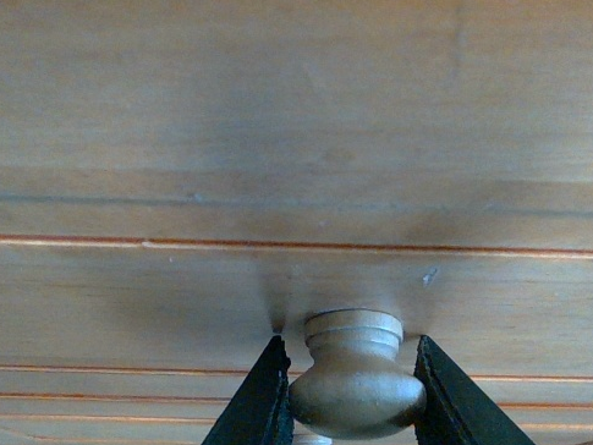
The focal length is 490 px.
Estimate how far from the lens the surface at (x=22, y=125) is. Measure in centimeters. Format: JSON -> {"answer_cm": 5.5}
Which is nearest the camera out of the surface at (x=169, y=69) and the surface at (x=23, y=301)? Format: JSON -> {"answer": "surface at (x=169, y=69)"}
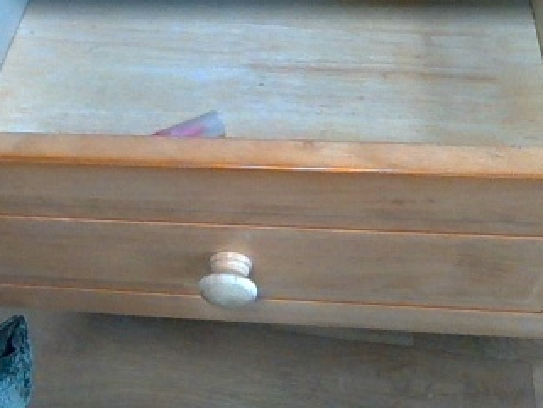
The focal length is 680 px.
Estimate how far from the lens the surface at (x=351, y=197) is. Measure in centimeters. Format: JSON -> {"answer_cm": 24.5}
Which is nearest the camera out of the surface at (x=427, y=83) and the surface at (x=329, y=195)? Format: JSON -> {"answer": "surface at (x=329, y=195)"}
